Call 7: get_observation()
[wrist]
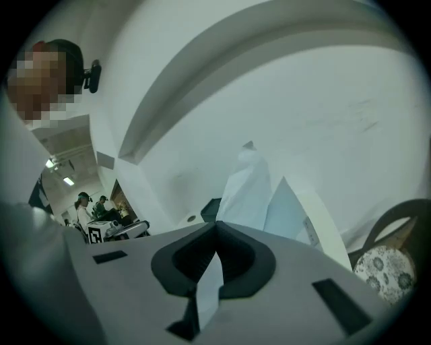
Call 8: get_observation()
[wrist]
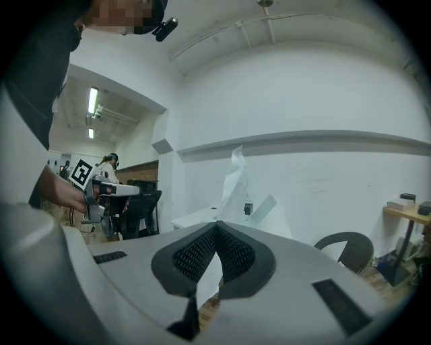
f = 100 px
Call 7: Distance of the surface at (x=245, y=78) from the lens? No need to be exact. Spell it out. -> Thirty-two centimetres
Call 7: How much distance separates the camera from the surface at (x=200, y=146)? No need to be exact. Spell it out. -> Fifty-two centimetres
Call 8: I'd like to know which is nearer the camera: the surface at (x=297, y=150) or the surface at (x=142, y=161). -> The surface at (x=297, y=150)
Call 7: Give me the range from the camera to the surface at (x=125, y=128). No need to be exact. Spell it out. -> Fifty-three centimetres
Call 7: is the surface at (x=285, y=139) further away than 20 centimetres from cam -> Yes
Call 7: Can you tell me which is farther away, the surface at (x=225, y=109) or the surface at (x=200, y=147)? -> The surface at (x=200, y=147)
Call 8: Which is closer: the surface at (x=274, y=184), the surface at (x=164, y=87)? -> The surface at (x=274, y=184)
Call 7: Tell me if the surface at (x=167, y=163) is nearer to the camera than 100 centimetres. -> Yes
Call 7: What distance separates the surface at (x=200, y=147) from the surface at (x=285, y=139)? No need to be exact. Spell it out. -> Thirty-nine centimetres
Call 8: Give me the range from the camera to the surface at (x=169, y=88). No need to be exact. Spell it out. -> One hundred thirty-three centimetres
